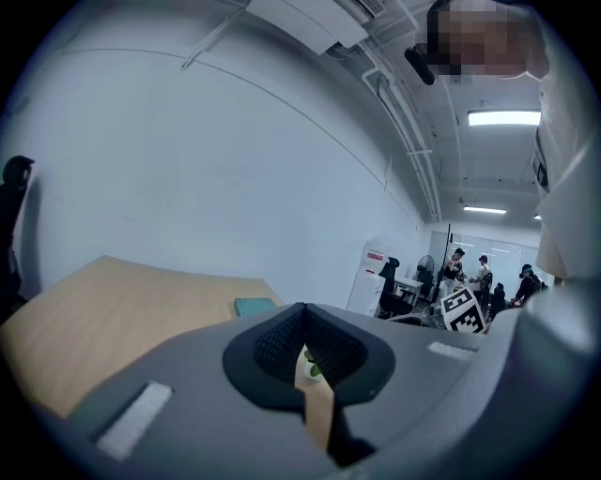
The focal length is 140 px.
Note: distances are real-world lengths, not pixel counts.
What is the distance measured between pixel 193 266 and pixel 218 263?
0.147m

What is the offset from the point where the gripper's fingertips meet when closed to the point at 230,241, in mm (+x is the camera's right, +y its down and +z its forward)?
(-439, -25, 714)

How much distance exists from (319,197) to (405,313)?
6.475ft

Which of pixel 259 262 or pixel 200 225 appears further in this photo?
pixel 259 262

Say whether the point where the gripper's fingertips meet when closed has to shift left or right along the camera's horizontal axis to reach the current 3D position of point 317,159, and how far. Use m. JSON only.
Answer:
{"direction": "right", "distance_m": 0.138}

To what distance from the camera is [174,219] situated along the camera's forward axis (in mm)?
625

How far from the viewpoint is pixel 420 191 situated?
3.176 m

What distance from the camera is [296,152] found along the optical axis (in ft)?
3.242

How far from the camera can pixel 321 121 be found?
1.074 meters

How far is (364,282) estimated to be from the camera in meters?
1.594

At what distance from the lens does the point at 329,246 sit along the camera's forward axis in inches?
51.84

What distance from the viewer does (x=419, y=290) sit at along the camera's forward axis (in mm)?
2333

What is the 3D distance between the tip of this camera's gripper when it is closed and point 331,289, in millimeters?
1452

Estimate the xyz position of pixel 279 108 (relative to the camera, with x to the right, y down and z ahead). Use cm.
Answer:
(-15.9, -97.0, 84.6)

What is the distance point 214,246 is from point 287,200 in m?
0.580

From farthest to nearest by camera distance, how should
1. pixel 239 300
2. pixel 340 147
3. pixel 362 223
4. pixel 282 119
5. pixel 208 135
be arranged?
pixel 362 223 → pixel 340 147 → pixel 282 119 → pixel 208 135 → pixel 239 300

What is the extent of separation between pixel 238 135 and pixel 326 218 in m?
0.933

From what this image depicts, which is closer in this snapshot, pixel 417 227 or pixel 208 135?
pixel 208 135

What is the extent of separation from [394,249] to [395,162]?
5.187ft

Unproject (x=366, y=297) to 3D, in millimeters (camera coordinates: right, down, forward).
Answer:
(789, 729, 1531)

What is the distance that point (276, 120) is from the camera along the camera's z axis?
857 mm

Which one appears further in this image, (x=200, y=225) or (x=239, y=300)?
(x=200, y=225)

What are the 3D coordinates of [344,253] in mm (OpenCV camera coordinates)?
(465, 179, 1471)

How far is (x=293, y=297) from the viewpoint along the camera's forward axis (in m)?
1.164

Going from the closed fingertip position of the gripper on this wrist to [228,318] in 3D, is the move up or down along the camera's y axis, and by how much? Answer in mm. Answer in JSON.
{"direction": "down", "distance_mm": 239}

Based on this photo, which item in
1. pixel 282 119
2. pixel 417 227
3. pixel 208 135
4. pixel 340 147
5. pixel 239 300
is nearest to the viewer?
pixel 239 300

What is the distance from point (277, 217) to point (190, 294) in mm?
697
